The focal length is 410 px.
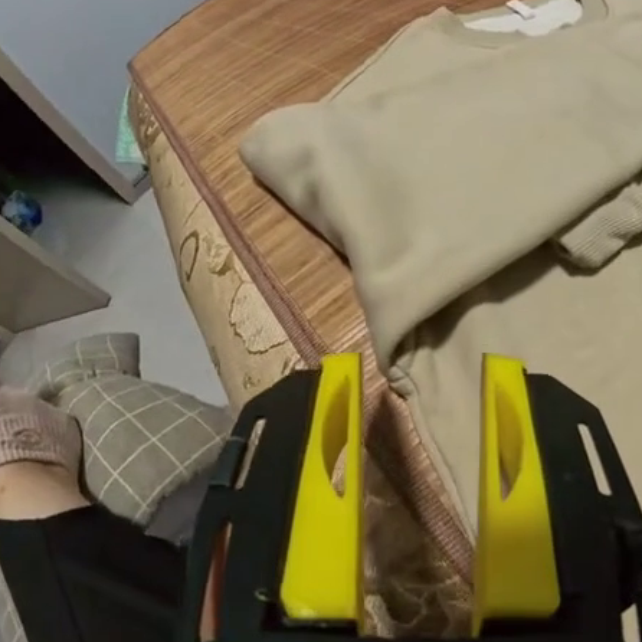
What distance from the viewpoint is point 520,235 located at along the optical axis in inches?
7.62

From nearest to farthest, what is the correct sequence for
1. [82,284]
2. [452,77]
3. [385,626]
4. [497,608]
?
[497,608]
[385,626]
[452,77]
[82,284]

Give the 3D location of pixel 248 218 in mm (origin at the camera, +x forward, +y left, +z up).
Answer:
(345, 63, 87)

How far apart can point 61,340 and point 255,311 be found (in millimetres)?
1587

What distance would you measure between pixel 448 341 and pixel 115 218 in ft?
6.202

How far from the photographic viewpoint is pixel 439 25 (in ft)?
1.195

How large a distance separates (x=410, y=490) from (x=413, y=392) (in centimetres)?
5.1

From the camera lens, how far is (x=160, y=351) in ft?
3.988

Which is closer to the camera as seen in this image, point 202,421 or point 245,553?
point 245,553

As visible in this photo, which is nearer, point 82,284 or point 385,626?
point 385,626

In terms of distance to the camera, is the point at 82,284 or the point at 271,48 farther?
the point at 82,284

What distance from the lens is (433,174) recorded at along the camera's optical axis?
10.17 inches

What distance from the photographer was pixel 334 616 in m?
0.057

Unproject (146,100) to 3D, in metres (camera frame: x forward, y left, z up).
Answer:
(0.678, 0.339, 0.404)

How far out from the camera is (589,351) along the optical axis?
0.176 m

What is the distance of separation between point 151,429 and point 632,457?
0.381m

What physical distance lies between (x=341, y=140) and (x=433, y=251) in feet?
0.482

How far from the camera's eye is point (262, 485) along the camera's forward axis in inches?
3.23

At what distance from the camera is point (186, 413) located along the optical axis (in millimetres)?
395

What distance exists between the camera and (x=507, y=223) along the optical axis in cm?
20.3

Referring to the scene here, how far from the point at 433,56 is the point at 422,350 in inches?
12.41

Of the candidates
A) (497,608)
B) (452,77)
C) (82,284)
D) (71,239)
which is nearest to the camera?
(497,608)

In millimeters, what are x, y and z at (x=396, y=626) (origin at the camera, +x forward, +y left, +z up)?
(172, -32, -158)
